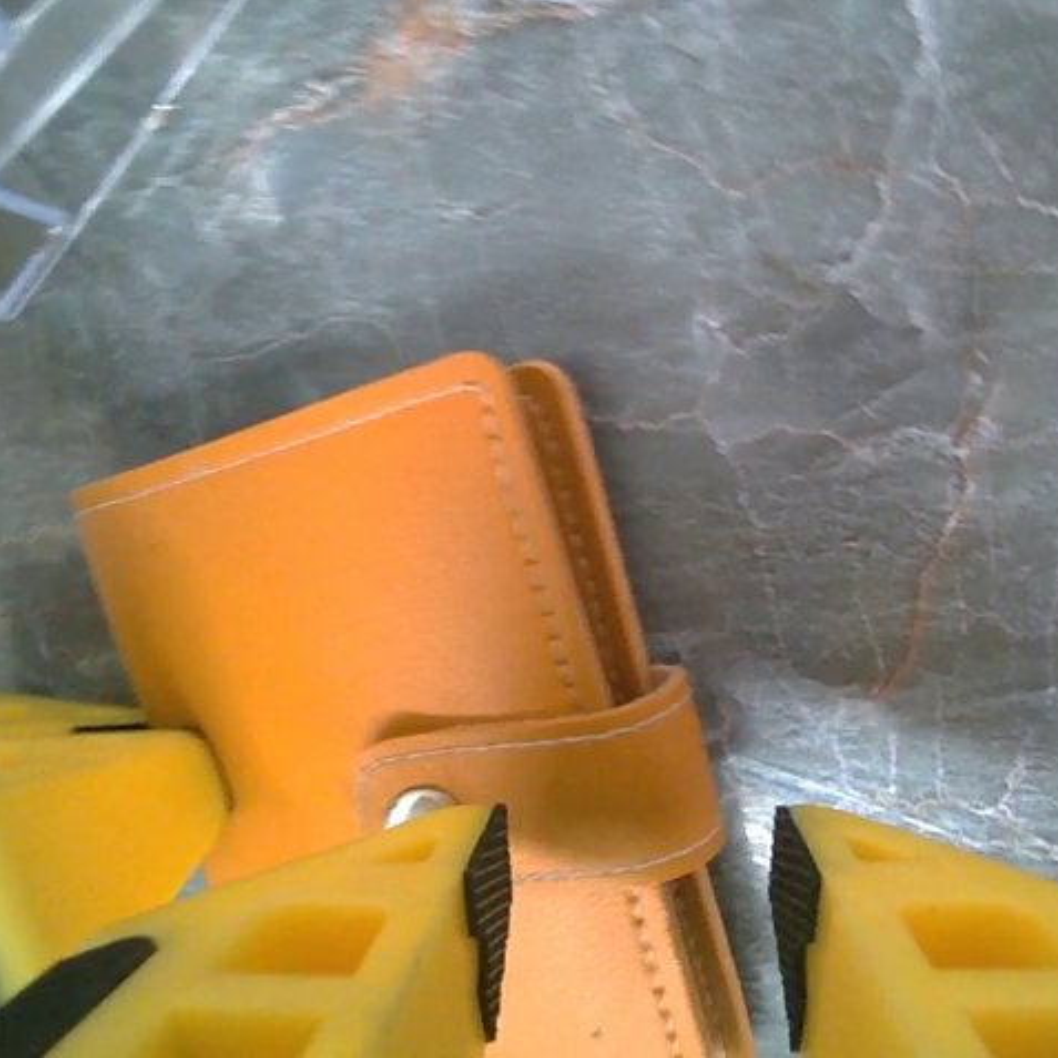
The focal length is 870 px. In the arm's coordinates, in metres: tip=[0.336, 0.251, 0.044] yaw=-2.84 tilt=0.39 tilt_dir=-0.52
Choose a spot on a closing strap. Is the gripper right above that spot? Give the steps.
Closing strap: at (564, 757)
Where the gripper would land: (654, 820)
Error right in the picture ≈ -0.010 m
Error up in the picture ≈ 0.007 m
Picture right, in the arm's axes = (cos(yaw), sin(yaw)) = (cos(-2.84), sin(-2.84)) = (-0.955, -0.297)
Picture up, in the arm's axes = (-sin(yaw), cos(yaw)) = (0.297, -0.955)
Move = error right * picture right + error up * picture up = -0.010 * (-0.955, -0.297) + 0.007 * (0.297, -0.955) = (0.012, -0.004) m
New position = tip + move = (0.336, 0.251) + (0.012, -0.004) = (0.348, 0.247) m
Length of the move = sqrt(0.012^2 + (-0.004)^2) = 0.013 m
Lined up (within 0.02 m)? 0.013 < 0.02, so yes
